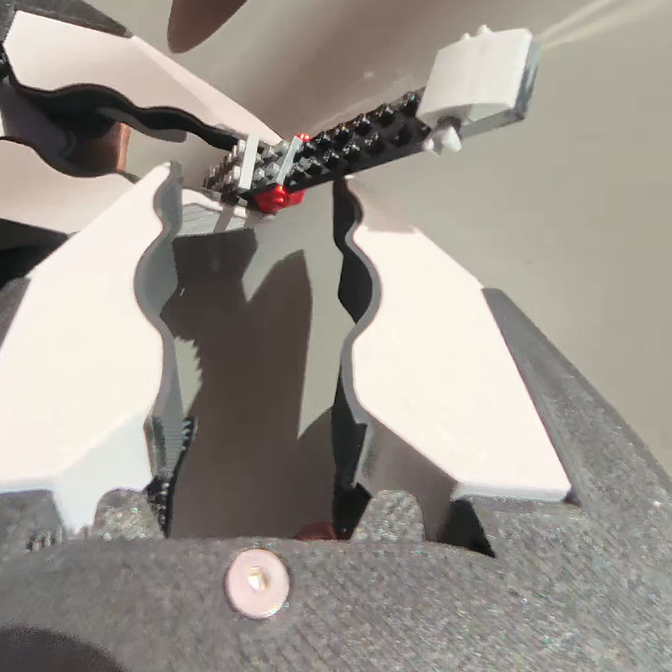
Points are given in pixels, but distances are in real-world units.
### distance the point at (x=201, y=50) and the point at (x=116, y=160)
It's about 6.5 cm.

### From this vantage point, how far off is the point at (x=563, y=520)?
Its depth is about 7.1 cm.

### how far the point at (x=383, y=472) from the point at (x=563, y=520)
It comes to 2.1 cm.

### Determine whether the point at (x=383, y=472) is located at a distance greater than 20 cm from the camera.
nope

